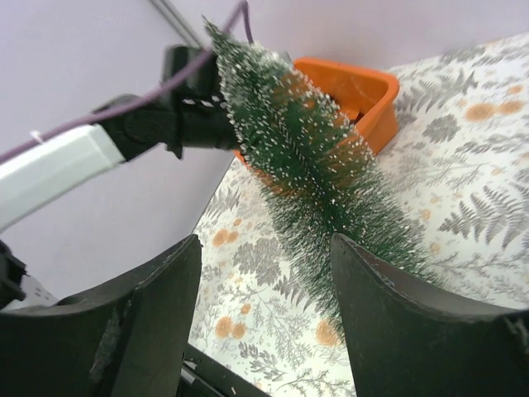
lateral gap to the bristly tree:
Right: 0.05 meters
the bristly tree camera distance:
0.26 meters
